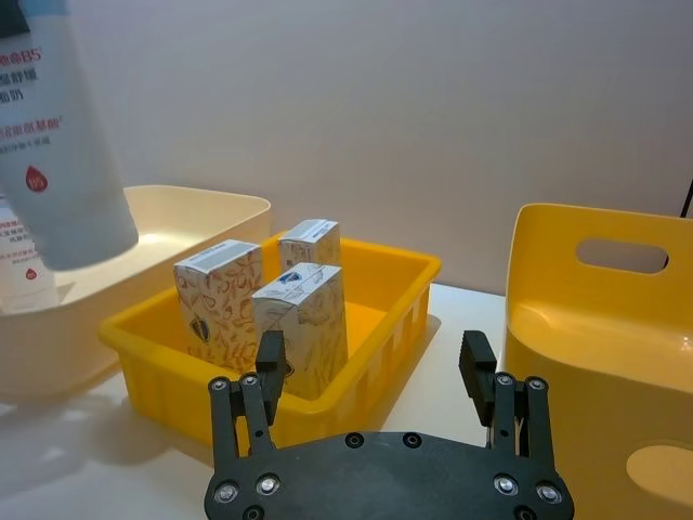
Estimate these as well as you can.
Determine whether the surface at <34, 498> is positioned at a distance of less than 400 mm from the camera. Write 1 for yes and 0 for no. 1
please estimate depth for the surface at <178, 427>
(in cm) It's about 29.0 cm away.
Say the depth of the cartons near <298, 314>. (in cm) Looks like 25.3 cm.
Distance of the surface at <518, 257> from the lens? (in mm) Looks like 429 mm.
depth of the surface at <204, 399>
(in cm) Estimated at 25.8 cm.
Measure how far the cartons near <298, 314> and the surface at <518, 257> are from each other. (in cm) Roughly 27.0 cm.
